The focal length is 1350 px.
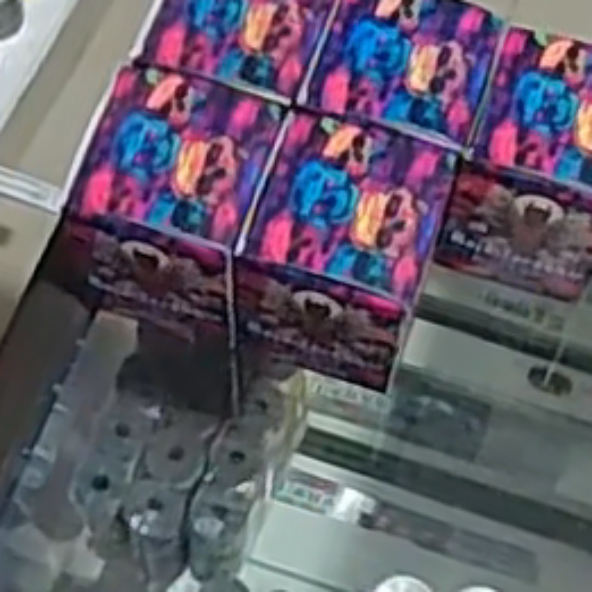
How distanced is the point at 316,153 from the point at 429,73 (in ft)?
0.193

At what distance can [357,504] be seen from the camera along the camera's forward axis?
1156mm

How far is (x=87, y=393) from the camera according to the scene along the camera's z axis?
2.515 ft

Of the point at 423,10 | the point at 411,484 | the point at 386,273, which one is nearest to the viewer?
the point at 386,273

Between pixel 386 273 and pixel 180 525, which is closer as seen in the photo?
pixel 386 273

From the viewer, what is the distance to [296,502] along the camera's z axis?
1.153 meters

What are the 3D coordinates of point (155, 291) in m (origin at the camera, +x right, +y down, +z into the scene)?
(-0.058, -0.002, 0.563)

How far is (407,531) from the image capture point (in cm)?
115.1

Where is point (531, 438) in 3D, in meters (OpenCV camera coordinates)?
(0.204, 0.123, 1.158)

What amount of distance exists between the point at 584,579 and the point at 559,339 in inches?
7.97

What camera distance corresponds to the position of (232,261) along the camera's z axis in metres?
0.531

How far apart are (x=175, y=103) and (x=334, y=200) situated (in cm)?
7.8

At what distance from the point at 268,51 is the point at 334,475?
659mm

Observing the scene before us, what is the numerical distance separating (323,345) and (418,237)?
0.232 ft

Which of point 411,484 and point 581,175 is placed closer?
point 581,175

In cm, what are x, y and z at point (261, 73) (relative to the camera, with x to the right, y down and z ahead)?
(-1.4, -9.1, 55.5)

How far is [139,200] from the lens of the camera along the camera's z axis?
526mm

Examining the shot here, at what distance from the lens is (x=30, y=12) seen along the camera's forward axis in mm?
1443

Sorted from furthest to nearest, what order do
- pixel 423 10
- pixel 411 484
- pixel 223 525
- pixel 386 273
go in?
pixel 411 484, pixel 223 525, pixel 423 10, pixel 386 273

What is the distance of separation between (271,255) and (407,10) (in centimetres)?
12.9

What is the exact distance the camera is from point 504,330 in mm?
1153

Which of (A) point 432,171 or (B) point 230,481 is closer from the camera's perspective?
(A) point 432,171

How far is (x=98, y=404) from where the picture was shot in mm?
768
